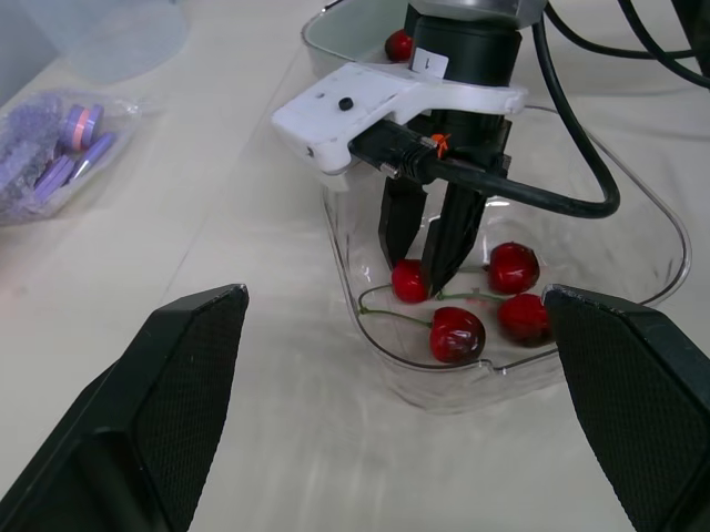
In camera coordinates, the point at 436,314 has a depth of 24.7 cm.
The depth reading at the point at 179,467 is 6.5 cm.
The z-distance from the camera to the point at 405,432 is 22.4 cm.
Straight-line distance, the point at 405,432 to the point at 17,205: 40.7 cm.
